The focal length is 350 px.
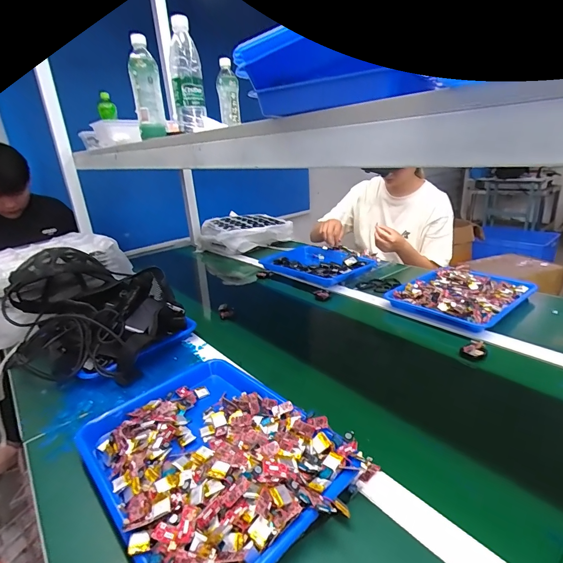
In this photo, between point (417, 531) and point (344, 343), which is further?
point (344, 343)

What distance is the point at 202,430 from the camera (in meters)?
0.496

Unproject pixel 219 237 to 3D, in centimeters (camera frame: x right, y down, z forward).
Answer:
(-22.8, -16.3, 127.7)

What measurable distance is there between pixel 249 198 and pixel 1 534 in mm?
1695

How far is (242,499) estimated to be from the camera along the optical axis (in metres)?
0.359

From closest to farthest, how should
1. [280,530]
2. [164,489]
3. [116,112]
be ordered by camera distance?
[280,530] → [164,489] → [116,112]

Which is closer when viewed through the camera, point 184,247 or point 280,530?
point 280,530

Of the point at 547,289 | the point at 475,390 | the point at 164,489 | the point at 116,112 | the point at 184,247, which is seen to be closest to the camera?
the point at 164,489

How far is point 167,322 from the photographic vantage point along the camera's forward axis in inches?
29.41

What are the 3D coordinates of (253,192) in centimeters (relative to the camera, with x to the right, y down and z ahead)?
(-16.3, -52.0, 203.6)

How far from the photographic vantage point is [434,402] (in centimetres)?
120.0

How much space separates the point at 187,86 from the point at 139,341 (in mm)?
509

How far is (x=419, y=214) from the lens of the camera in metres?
1.180

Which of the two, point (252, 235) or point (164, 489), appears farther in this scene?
point (252, 235)

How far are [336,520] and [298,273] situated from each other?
2.274 ft

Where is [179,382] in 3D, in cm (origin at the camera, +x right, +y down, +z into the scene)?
(-17.1, 16.8, 58.2)

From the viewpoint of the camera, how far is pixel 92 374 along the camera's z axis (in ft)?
2.106

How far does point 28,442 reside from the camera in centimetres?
52.5

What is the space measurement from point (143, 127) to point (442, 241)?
960 mm

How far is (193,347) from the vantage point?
0.730 metres

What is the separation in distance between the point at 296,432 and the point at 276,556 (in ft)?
0.480

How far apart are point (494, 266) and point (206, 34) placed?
2079 mm

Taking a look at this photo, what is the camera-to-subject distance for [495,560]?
13.44 inches
